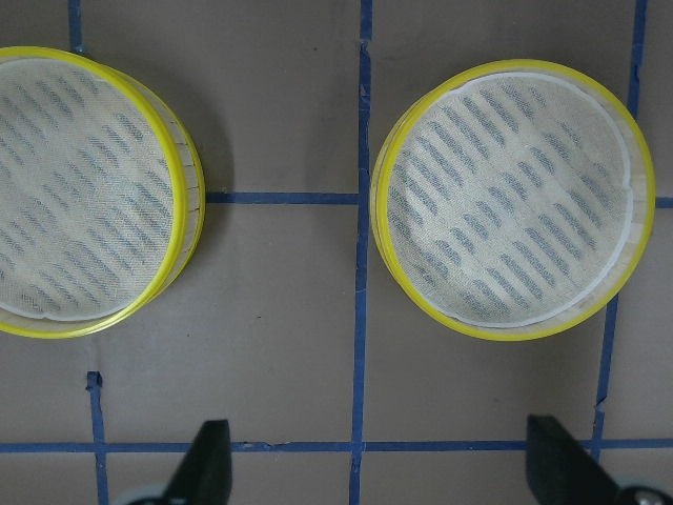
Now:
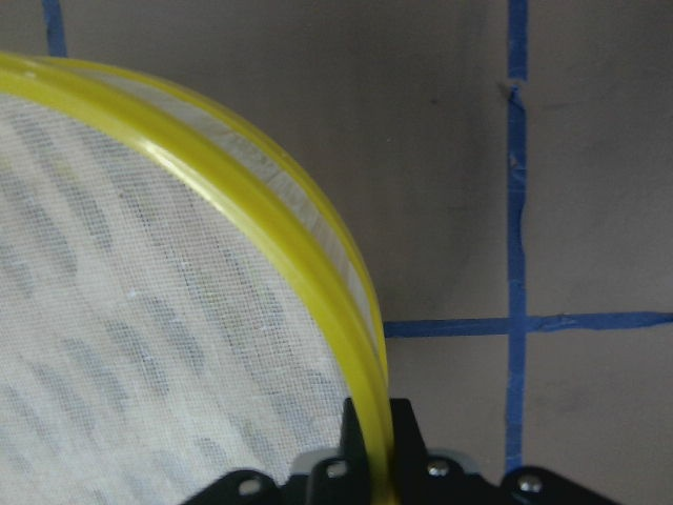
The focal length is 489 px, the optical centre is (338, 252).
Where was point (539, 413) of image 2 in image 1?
[377, 261]
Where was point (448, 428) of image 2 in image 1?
[318, 269]
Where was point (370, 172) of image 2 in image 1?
[272, 90]
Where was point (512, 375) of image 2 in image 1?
[360, 233]
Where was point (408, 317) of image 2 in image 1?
[294, 189]
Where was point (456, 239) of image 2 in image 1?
[326, 139]
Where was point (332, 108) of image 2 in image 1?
[250, 47]
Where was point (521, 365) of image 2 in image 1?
[365, 227]
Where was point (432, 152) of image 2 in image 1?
[312, 80]
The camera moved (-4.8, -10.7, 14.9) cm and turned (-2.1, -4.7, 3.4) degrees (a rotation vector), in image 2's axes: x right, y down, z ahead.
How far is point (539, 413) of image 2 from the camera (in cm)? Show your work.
Match in image 1: (377, 261)
Lens distortion: small
Corrected for the turn = (377, 261) rotated by (2.1, 4.7, -3.4) degrees = (418, 240)
Shift in y = 240 - 413 = -173 px
Pixels from centre = 240 - 252 = -12 px
Depth = (focal length · move down - pixels from centre · move ahead) / shift = (489 · (-10.7) - (-12) · 14.9) / (-173) = (-5232.3 - (-178.8)) / (-173) = -5053.5 / (-173) = 29.2 cm
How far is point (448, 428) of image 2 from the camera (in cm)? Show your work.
Match in image 1: (318, 269)
Lens distortion: small
Corrected for the turn = (318, 269) rotated by (2.1, 4.7, -3.4) degrees = (359, 251)
Shift in y = 251 - 428 = -177 px
Pixels from centre = 251 - 252 = -1 px
Depth = (focal length · move down - pixels from centre · move ahead) / shift = (489 · (-10.7) - (-1) · 14.9) / (-177) = (-5232.3 - (-14.9)) / (-177) = -5217.4 / (-177) = 29.5 cm
